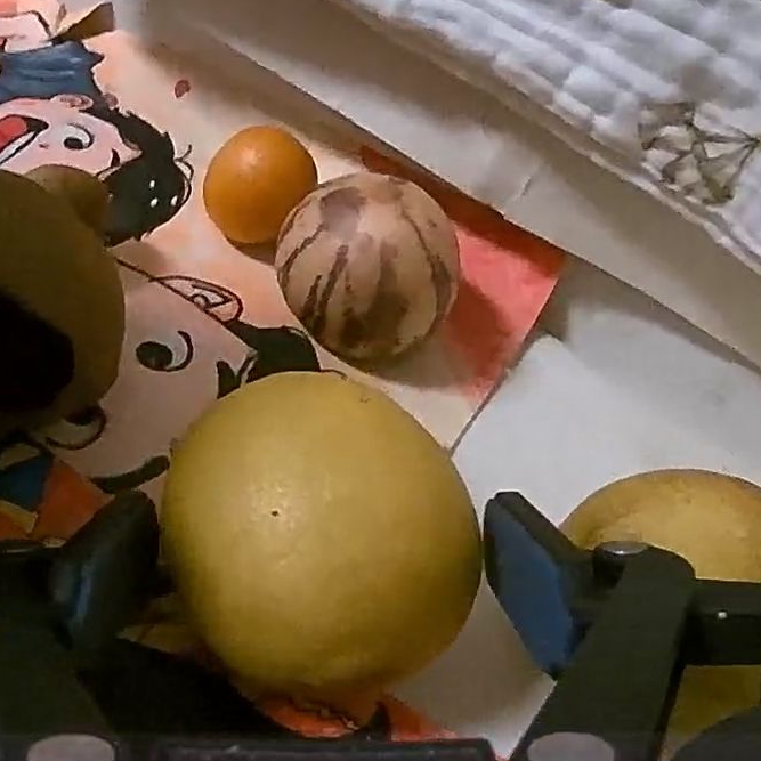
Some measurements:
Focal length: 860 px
Query: If the robot grabbed the brown oval fruit at pixel (x=366, y=257) when it meant to grab the yellow-green fruit at pixel (x=714, y=519), did it err to the left or right?
[A] left
[B] right
Result: [A]
Query: Suppose you tipped the photo onto its side so its top edge faced right. Which of the brown oval fruit at pixel (x=366, y=257) or the round yellow fruit at pixel (x=322, y=545) would sit nearer the left edge?
[A] the round yellow fruit
[B] the brown oval fruit
Result: [A]
Query: To widen the gap between the brown oval fruit at pixel (x=366, y=257) and the yellow-green fruit at pixel (x=714, y=519), which way in the picture should the brown oval fruit at pixel (x=366, y=257) be slid, right or left?
[A] left
[B] right
Result: [A]
